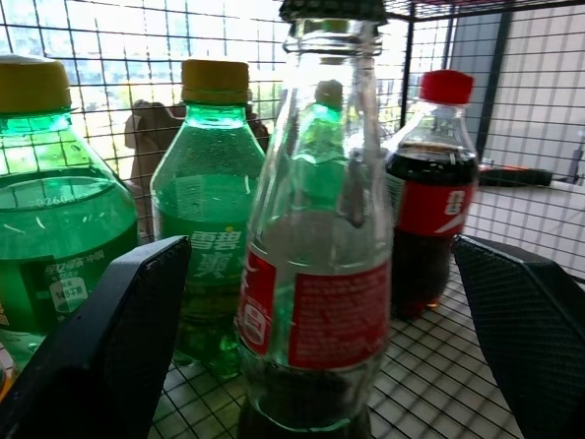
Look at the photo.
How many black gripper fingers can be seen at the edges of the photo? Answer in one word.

Two

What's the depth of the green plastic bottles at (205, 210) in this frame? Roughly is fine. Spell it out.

seventeen centimetres

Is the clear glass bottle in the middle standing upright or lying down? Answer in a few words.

Standing upright

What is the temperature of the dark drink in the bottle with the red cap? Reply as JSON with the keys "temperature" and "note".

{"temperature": null, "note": "The drink's temperature can't be told from the photo."}

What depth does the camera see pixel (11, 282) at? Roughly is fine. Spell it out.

thirteen centimetres

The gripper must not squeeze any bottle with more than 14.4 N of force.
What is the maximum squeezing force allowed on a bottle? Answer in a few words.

14.4 N

